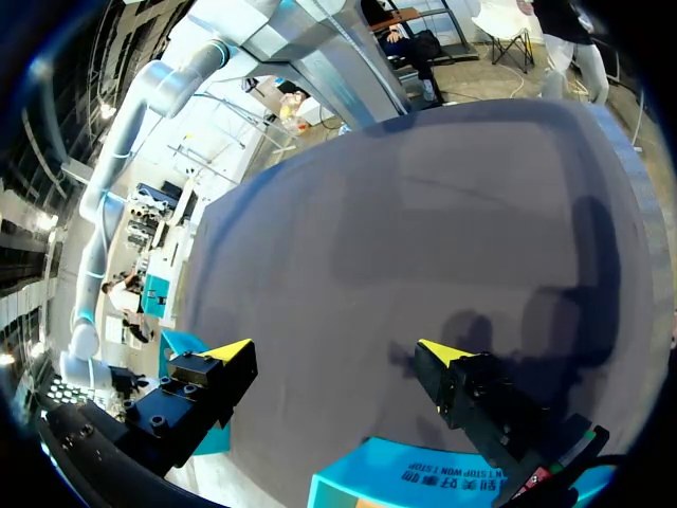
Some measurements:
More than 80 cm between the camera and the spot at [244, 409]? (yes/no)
no
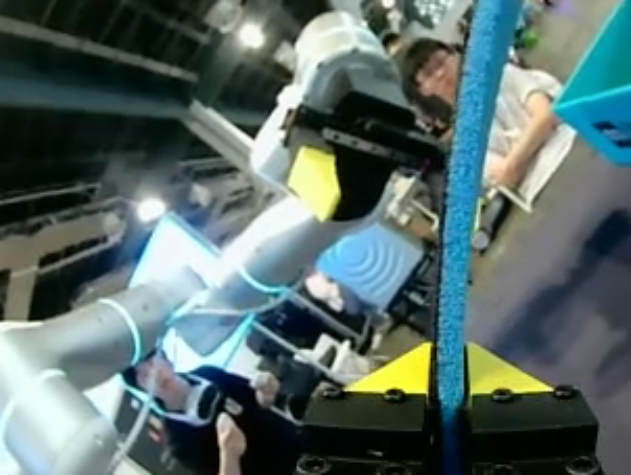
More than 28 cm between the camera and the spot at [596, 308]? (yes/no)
yes
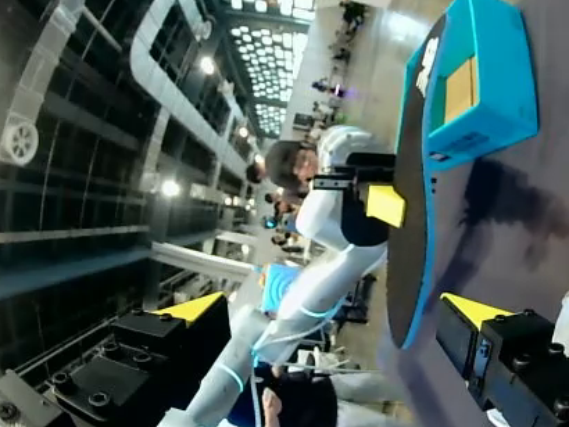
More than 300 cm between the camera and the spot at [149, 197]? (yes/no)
yes
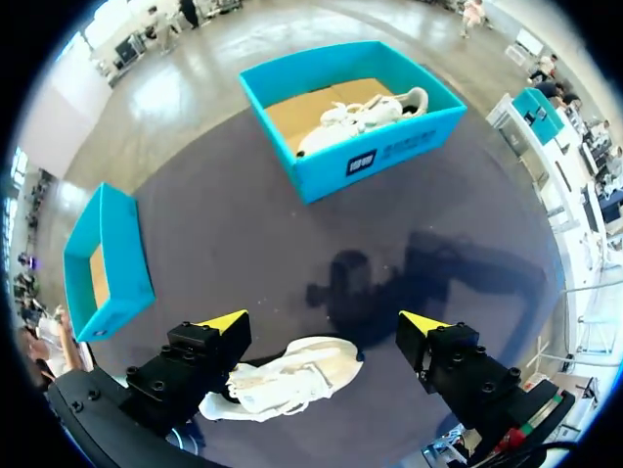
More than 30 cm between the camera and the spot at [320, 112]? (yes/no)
yes
